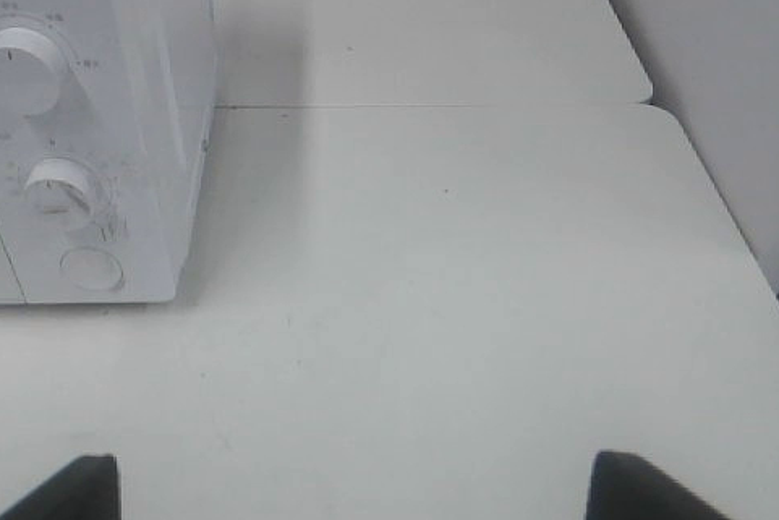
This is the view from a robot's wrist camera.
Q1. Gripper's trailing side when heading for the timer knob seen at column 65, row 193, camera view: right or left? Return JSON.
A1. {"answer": "right"}

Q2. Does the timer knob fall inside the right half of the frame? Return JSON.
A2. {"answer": "no"}

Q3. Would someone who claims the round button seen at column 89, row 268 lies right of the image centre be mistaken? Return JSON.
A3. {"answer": "yes"}

